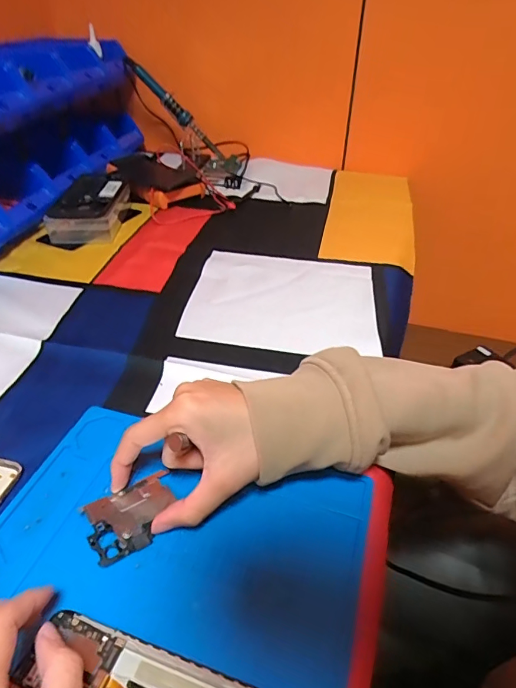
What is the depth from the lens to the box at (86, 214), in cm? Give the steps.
Opposite edges: (48, 209), (127, 209)
Real span parallel to the image plane ~ 11.3 cm
Span in pixels = 127 - 48 = 79 px
Focal length ~ 450 px
Depth = focal length * real span / span in pixels = 450 * 11.3 / 79 = 64.4 cm
